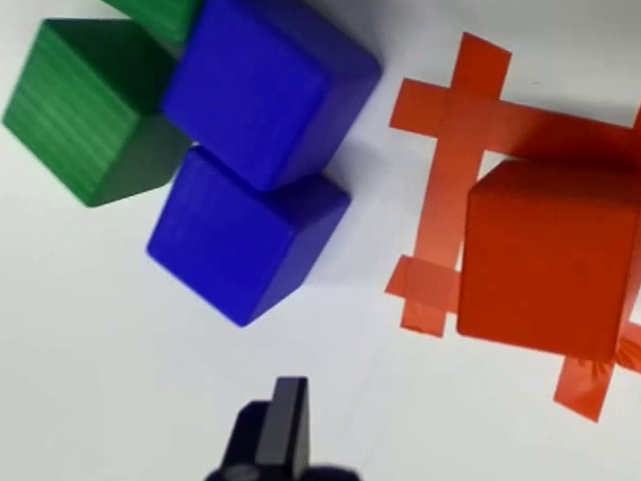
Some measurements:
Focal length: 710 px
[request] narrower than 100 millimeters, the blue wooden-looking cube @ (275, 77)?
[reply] Yes.
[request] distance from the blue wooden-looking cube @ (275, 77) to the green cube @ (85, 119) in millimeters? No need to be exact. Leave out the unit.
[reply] 81
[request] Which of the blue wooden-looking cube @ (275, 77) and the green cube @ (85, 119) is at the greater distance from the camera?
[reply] green cube
